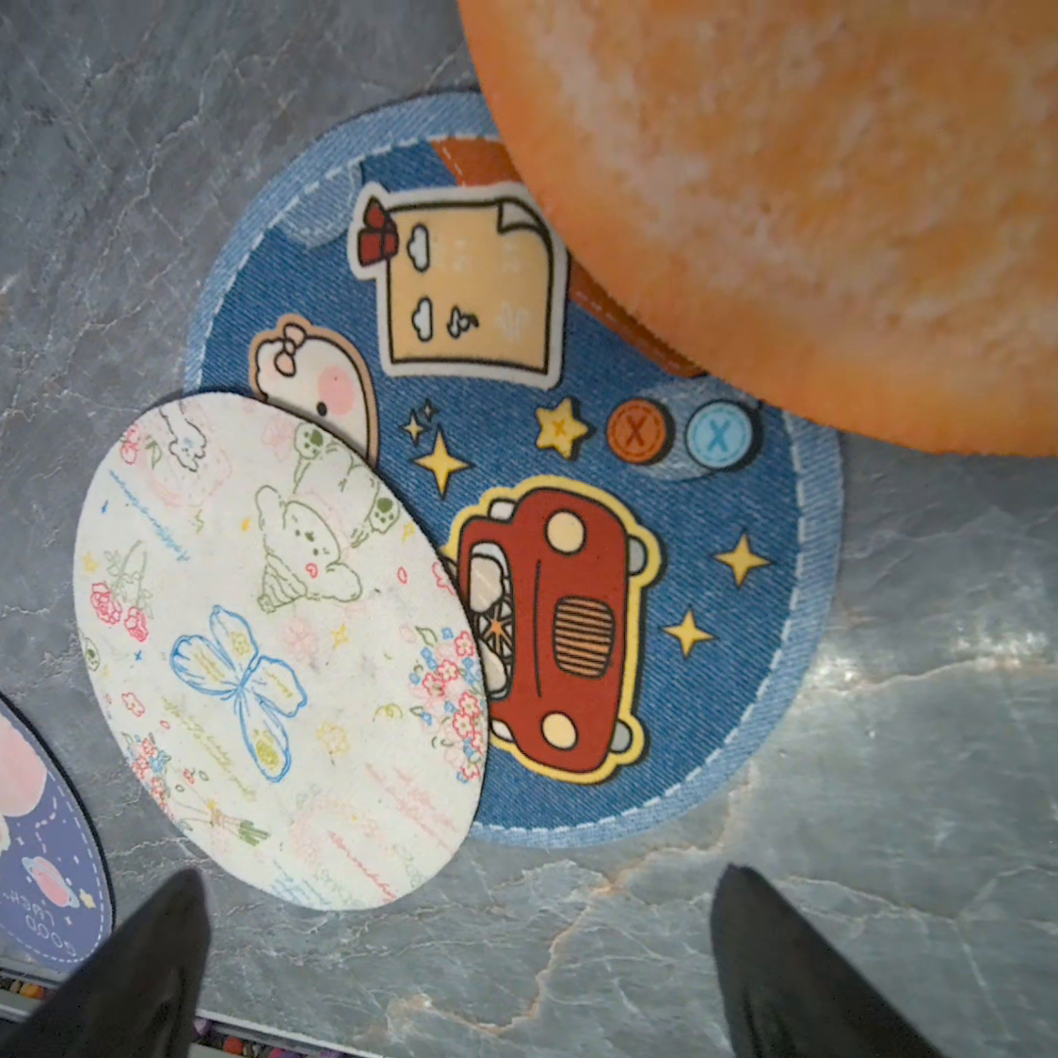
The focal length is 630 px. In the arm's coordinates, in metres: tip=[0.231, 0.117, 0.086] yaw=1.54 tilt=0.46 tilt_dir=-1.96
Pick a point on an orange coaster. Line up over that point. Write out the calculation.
Orange coaster: pixel (1002, 225)
Where the gripper would land: (582, 682)
Offset right in the image ≈ 0.063 m
Offset up in the image ≈ 0.094 m
Image right, in the arm's axes = (cos(yaw), sin(yaw)) = (cos(1.54), sin(1.54)) = (0.031, 1.000)
Image up, in the arm's axes = (-sin(yaw), cos(yaw)) = (-1.000, 0.031)
Move = offset right × image right + offset up × image up = 0.063 × (0.031, 1.000) + 0.094 × (-1.000, 0.031) = (-0.092, 0.066) m
New position = tip + move = (0.231, 0.117) + (-0.092, 0.066) = (0.139, 0.183) m
Length of the move = √((-0.092)² + 0.066²) = 0.113 m
Lined up before moving (within 0.02 m)? 0.113 ≥ 0.02, so no
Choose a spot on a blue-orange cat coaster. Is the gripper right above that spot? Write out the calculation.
Blue-orange cat coaster: pixel (626, 504)
Where the gripper would land: (582, 682)
Offset right in the image ≈ 0.008 m
Offset up in the image ≈ 0.044 m
Image right, in the arm's axes = (cos(yaw), sin(yaw)) = (cos(1.54), sin(1.54)) = (0.031, 1.000)
Image up, in the arm's axes = (-sin(yaw), cos(yaw)) = (-1.000, 0.031)
Move = offset right × image right + offset up × image up = 0.008 × (0.031, 1.000) + 0.044 × (-1.000, 0.031) = (-0.044, 0.009) m
New position = tip + move = (0.231, 0.117) + (-0.044, 0.009) = (0.187, 0.126) m
Length of the move = √((-0.044)² + 0.009²) = 0.045 m
Lined up (within 0.02 m)? 0.045 ≥ 0.02, so no
